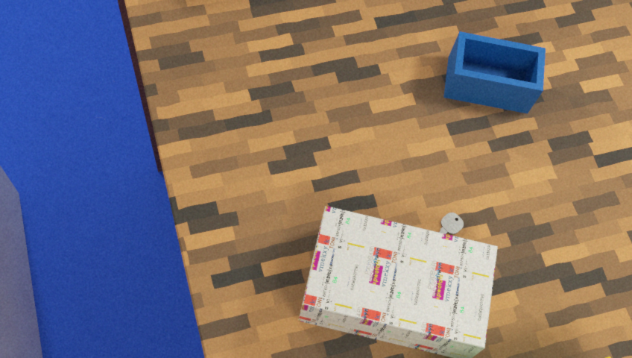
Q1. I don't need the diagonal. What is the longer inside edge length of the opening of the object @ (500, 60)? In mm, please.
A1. 87 millimeters

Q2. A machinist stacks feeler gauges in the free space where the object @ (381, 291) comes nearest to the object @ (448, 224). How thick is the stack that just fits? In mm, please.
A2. 5 millimeters

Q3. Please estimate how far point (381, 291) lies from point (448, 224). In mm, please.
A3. 146 millimeters

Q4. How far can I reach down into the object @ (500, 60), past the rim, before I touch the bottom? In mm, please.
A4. 46 millimeters

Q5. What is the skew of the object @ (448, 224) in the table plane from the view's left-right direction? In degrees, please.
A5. 42°

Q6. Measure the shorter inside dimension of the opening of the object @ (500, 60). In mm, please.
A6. 43 millimeters

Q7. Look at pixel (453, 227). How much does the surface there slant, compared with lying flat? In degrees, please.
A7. 1°

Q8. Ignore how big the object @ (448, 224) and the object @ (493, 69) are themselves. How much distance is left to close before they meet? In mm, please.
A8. 147 millimeters

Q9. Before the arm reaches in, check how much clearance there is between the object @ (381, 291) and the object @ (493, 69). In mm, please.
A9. 200 millimeters

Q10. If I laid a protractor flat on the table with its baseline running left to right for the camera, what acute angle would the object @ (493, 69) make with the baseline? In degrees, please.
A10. 10°

